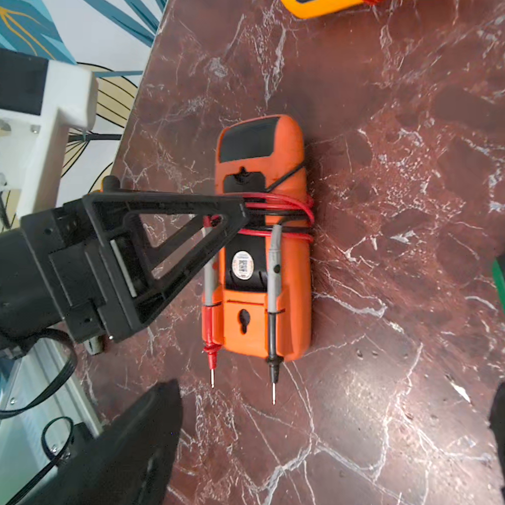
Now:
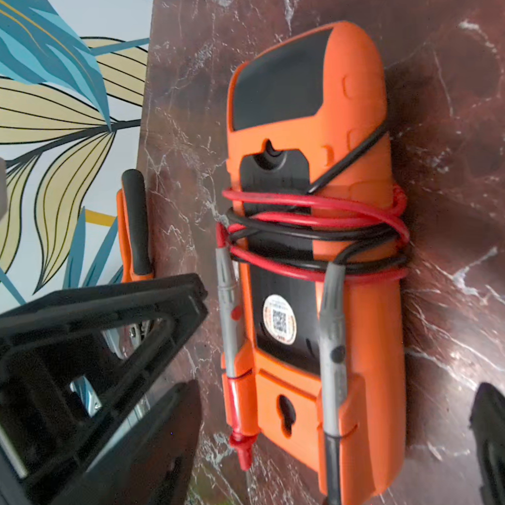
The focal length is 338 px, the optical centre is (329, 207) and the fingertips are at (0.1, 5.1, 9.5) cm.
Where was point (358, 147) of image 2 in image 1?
[289, 172]
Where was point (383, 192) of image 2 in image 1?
[301, 195]
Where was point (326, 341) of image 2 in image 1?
[271, 261]
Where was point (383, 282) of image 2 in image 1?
[300, 240]
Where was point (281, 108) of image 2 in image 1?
[252, 151]
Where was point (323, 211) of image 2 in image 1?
[272, 200]
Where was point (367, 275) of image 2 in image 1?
[292, 234]
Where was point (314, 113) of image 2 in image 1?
[269, 155]
